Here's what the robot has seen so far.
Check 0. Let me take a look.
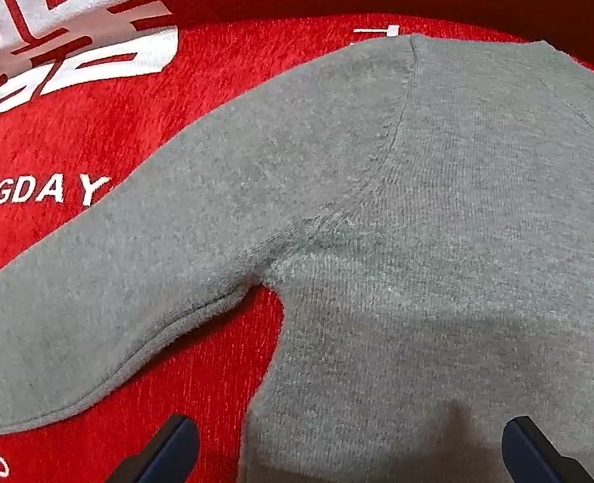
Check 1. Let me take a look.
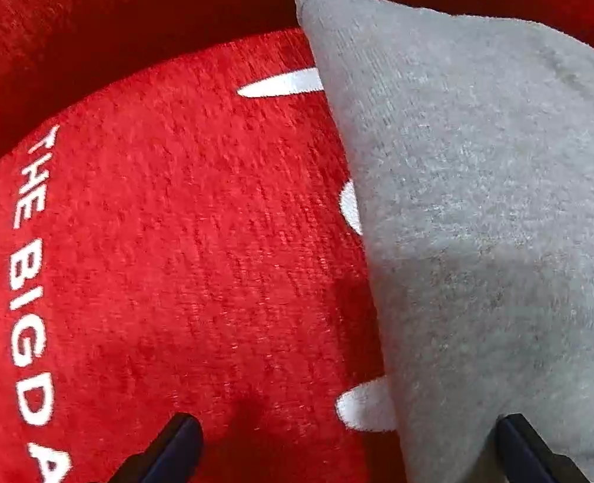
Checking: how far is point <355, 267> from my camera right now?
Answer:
15.9 centimeters.
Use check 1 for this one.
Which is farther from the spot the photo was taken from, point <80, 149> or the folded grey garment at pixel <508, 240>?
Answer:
Point <80, 149>.
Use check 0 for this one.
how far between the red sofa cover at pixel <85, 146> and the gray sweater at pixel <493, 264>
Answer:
28.4 centimeters.
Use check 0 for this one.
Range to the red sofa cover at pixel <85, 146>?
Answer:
24.5 centimeters.
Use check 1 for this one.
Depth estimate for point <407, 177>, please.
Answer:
11.9 centimeters.
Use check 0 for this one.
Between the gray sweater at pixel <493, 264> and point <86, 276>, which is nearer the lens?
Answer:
The gray sweater at pixel <493, 264>.
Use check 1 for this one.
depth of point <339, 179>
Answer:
17.7 centimeters.
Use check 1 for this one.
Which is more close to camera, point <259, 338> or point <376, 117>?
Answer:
Point <376, 117>.
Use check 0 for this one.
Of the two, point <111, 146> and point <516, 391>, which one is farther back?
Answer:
Point <111, 146>.
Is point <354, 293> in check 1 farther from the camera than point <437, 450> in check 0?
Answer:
Yes.
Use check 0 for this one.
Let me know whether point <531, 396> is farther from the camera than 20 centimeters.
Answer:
No.
